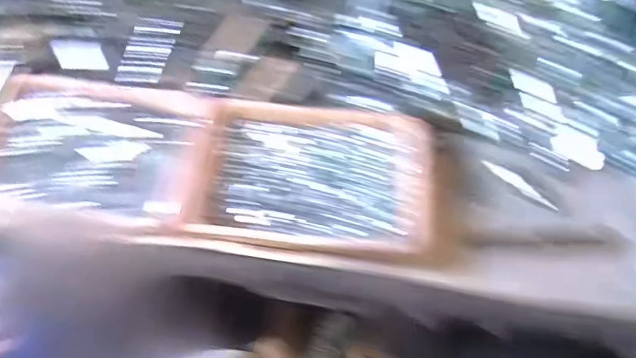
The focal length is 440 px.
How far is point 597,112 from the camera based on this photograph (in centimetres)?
43.5

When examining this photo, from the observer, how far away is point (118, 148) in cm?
42.9

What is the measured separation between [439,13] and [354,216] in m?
0.235

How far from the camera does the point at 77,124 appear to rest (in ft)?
1.422

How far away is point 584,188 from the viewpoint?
1.379 ft

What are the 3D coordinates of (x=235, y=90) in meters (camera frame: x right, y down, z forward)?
(-0.081, -0.087, 0.435)

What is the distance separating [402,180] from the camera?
401mm

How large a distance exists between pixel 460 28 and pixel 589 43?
0.129 m

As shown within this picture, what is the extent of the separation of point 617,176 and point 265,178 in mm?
336

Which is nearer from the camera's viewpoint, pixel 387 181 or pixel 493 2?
pixel 387 181

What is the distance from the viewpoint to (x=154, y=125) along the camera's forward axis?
0.429 metres

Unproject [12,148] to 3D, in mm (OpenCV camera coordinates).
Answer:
(-285, -29, 412)

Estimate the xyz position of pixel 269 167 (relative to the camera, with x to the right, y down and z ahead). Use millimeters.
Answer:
(-45, -10, 409)

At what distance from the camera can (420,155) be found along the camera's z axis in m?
0.411

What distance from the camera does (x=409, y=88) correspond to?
448 mm

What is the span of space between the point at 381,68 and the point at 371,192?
0.139 m

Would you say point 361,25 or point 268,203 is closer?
point 268,203

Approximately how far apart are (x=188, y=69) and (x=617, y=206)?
0.427 meters

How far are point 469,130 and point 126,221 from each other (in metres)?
0.340

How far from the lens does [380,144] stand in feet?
1.386
